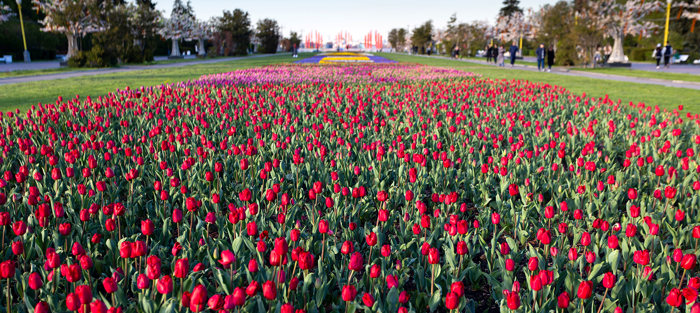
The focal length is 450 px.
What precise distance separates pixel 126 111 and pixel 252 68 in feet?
43.5

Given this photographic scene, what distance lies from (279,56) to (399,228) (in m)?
50.8

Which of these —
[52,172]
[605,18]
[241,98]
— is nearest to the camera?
[52,172]

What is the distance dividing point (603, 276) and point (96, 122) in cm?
534

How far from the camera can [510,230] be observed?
3.20m

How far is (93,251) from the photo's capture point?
2.45 meters

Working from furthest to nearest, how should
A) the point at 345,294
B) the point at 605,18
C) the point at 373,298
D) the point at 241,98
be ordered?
the point at 605,18 → the point at 241,98 → the point at 373,298 → the point at 345,294

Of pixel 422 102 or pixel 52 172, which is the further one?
pixel 422 102

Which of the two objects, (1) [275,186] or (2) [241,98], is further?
(2) [241,98]

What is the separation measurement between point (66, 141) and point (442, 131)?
4.46 m

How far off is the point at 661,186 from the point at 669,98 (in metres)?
8.51

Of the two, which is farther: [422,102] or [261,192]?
[422,102]

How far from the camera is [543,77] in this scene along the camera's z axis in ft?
61.3

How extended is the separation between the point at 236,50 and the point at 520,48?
36549mm

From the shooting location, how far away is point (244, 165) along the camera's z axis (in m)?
3.33

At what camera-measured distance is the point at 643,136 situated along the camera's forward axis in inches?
216

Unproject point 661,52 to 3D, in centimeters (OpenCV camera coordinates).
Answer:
(1930, -642, 2791)

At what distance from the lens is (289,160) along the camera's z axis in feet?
14.8

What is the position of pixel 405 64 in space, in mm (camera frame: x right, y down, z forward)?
(3204, -5267, 25797)

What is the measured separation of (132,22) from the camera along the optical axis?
29906 mm

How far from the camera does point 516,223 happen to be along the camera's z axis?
2.99 m

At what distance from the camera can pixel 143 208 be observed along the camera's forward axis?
3258mm

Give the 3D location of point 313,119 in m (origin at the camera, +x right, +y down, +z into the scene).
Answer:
(-0.51, -0.52, 6.37)
